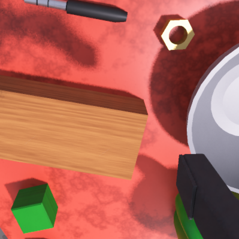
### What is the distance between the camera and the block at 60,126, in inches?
8.2 in

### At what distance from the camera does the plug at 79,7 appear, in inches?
7.8 in

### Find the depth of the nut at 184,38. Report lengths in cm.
21.1 cm

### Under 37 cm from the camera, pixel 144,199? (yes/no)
yes

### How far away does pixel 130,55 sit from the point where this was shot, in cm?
22.1 cm

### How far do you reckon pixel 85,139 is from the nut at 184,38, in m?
0.099 m

